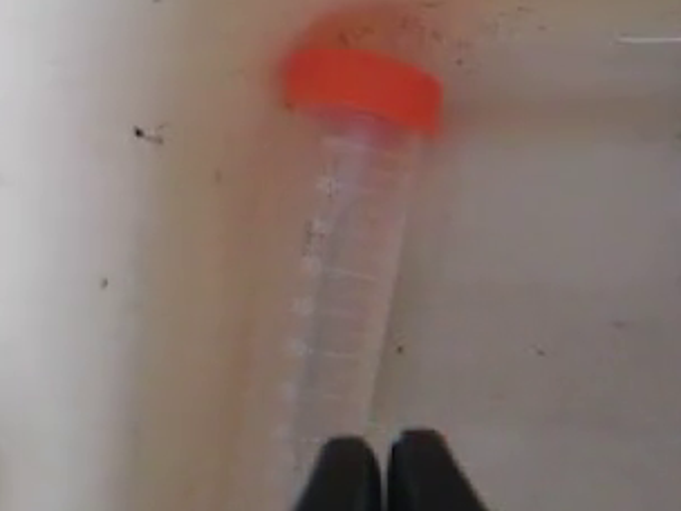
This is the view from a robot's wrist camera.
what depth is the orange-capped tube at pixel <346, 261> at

about 25.3 cm

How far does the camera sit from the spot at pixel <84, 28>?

about 17.9 cm

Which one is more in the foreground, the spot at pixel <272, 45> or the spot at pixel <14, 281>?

the spot at pixel <14, 281>

